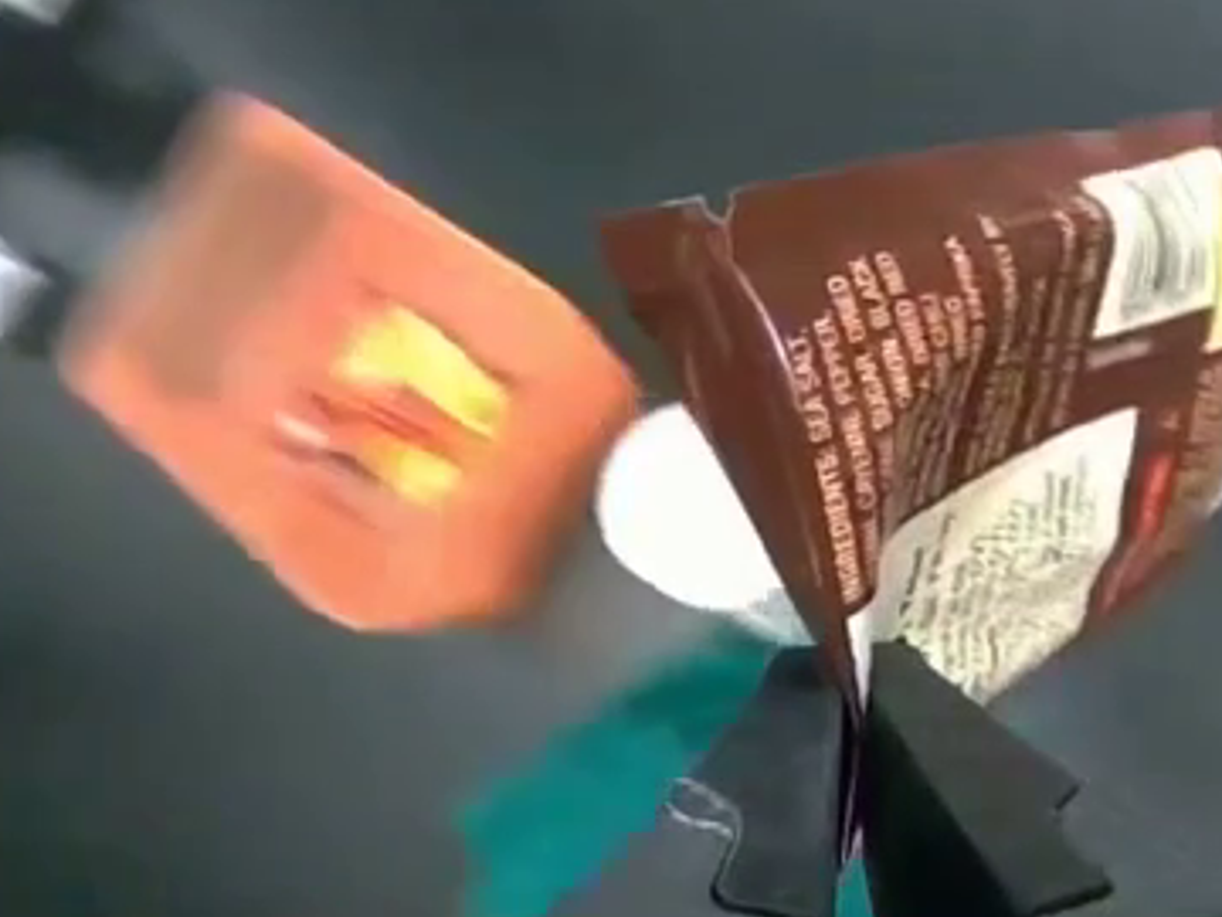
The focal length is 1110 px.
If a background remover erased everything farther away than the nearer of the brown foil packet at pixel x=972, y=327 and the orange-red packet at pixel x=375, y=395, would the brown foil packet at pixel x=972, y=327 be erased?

No

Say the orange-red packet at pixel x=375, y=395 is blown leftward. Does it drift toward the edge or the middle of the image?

The edge

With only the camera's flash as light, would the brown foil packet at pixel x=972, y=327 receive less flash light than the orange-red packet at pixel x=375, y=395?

No

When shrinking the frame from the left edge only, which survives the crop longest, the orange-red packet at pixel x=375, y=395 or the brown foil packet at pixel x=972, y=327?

The brown foil packet

